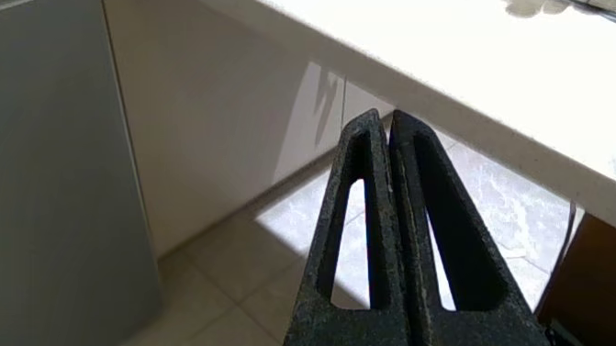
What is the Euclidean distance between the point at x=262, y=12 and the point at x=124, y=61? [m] Taking depth into account, the point at x=262, y=12 and the point at x=124, y=61 are 0.374 m apart.
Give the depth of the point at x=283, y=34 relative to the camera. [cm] The estimated depth of the point at x=283, y=34 from the camera is 61.9 cm.
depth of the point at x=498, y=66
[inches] The range from the camera to the point at x=498, y=66 is 22.2 in.
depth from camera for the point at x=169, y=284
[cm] From where the picture was taken, the point at x=169, y=284 is about 137.9 cm away.
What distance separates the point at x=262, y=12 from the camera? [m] The range from the camera to the point at x=262, y=12 is 0.639 m.
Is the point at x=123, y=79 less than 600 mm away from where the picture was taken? no
